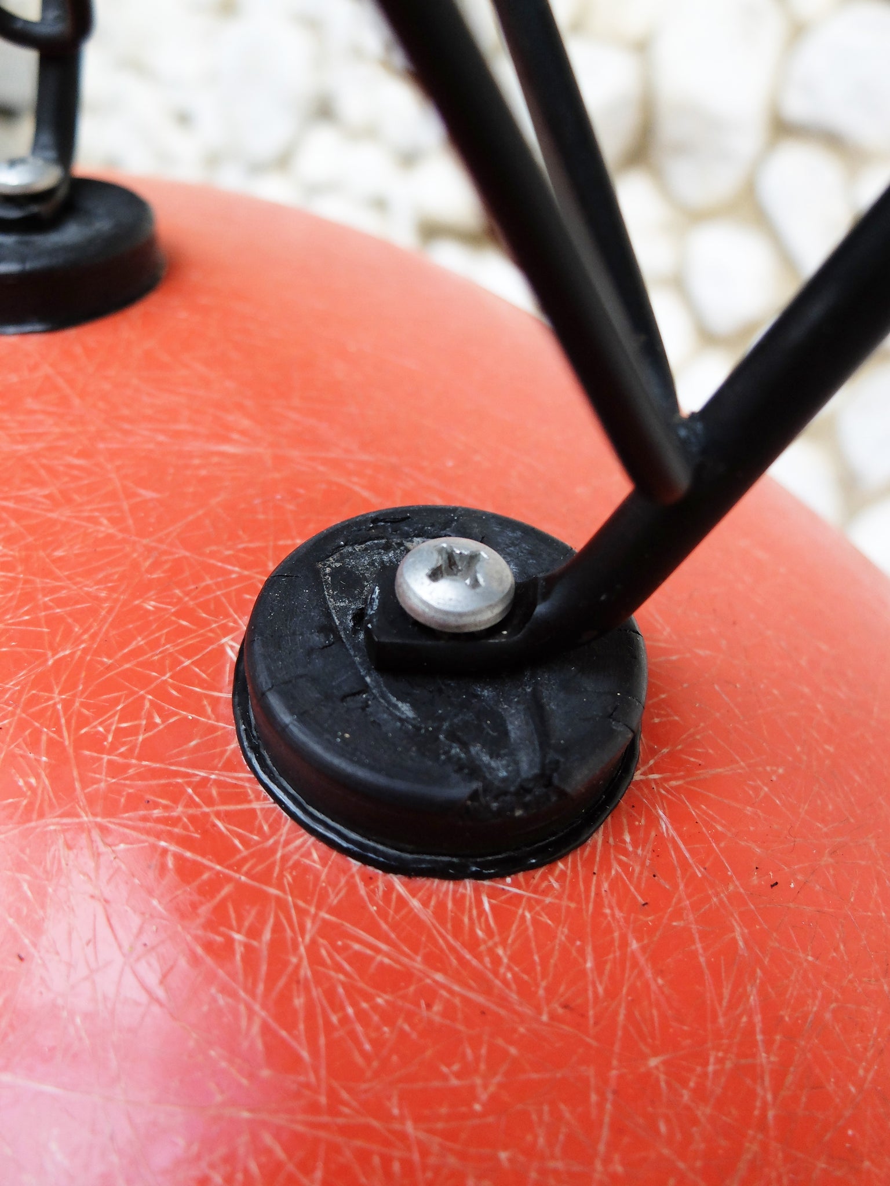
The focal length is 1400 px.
In this picture, how far from the camera is the silver phillips screw at (455, 585)? Measure in millimeters. Roughly is fine. Just the number. 126
How far apart are the cracked rubber mount at (429, 724) and the silver phillips screw at (455, 585) in real space, point to point? Measure in millimeters. Roughly is fine. Just the number. 13
What depth would a depth sensor at the camera report for the cracked rubber mount at (429, 724)? Measure in millimeters. Roughly is fine. Just the number. 123
Compute the depth of point (482, 795) in camera coordinates. Measure in millimeters. Roughly is fine. Just the number. 120
